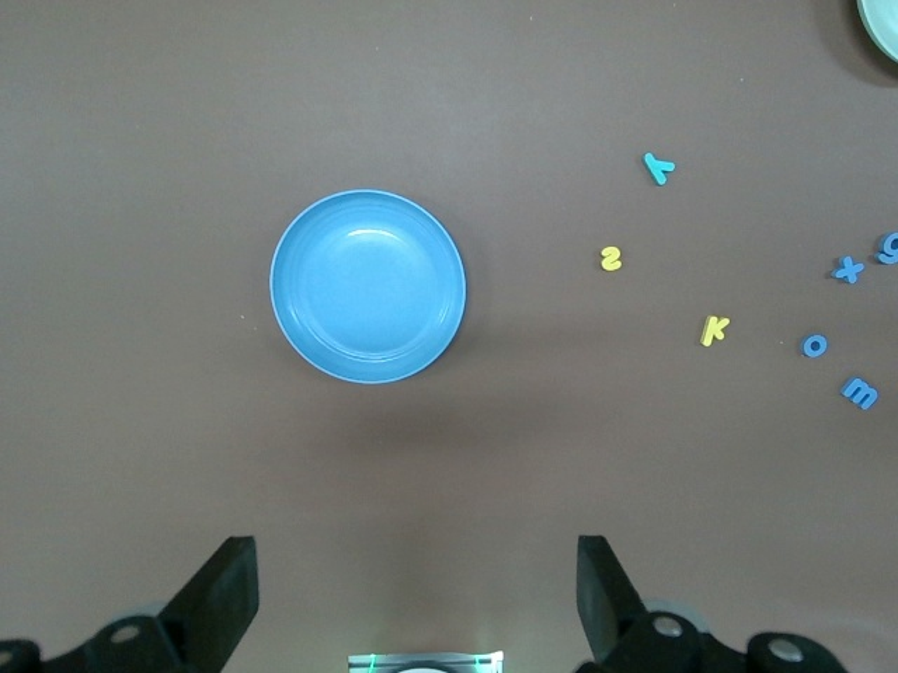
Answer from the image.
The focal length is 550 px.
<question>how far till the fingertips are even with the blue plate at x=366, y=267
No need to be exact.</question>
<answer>41 cm.</answer>
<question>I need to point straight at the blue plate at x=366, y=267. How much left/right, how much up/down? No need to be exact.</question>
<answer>Left: 8 cm and up: 11 cm.</answer>
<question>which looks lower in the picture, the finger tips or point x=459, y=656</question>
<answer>Point x=459, y=656.</answer>
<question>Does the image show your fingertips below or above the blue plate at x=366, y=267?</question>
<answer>Below.</answer>
